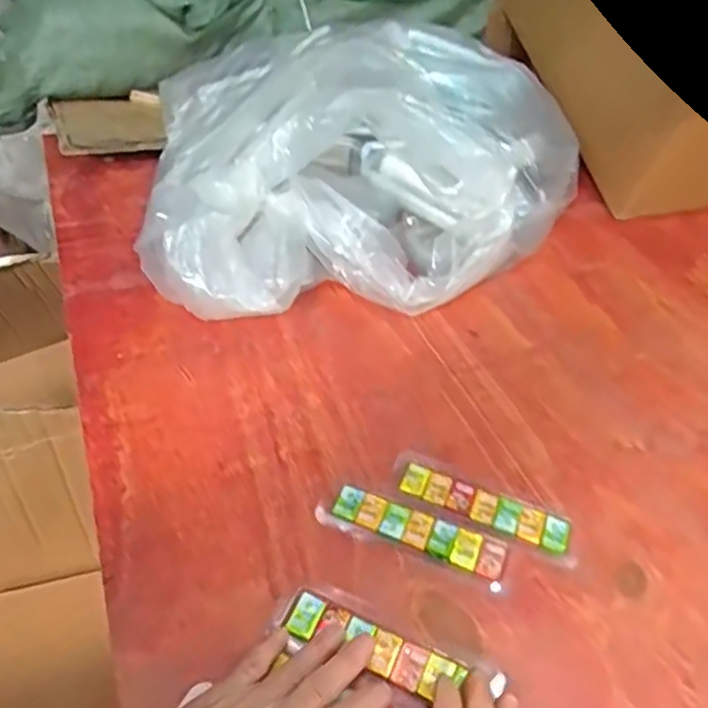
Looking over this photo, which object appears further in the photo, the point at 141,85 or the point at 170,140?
the point at 141,85

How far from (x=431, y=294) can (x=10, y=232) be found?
1138mm

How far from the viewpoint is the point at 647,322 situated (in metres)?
0.642

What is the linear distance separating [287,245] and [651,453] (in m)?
0.358

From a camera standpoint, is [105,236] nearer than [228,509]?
No

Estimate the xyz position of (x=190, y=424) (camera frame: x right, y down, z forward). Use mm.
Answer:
(-127, 55, 515)

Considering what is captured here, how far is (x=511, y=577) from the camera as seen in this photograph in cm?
43.9

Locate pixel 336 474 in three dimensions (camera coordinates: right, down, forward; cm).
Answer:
(-1.3, 8.9, 49.1)

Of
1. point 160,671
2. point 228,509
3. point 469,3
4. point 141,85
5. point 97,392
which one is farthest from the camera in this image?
point 469,3

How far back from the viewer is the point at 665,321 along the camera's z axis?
2.112 feet

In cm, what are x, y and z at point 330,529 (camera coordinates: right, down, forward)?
(-1.6, 11.9, 45.4)

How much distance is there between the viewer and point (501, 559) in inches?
17.37

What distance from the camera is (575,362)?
59.5 centimetres

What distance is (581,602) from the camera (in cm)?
43.6

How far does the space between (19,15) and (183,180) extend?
17.34 inches

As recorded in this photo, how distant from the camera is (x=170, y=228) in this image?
527mm

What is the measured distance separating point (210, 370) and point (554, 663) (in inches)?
13.22

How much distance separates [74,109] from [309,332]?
19.72 inches

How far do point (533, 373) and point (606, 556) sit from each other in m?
0.174

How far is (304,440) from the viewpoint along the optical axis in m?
0.507

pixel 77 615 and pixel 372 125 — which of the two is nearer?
pixel 372 125

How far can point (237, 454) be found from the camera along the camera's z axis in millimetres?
495

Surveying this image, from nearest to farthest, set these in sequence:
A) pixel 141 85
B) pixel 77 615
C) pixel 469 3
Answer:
pixel 77 615 < pixel 141 85 < pixel 469 3
